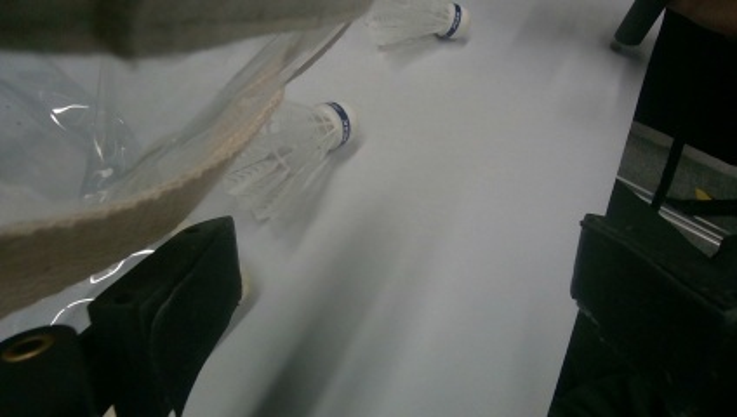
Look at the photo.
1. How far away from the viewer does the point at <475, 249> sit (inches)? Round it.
8 inches
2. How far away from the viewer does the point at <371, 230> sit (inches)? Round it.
8 inches
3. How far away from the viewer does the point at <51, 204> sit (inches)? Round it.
7 inches
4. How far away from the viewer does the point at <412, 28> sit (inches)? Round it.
12 inches
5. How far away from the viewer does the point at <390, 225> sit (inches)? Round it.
8 inches
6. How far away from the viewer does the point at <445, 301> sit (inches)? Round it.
7 inches
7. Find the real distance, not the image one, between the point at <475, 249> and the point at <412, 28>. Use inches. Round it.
8 inches
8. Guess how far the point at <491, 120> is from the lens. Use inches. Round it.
10 inches
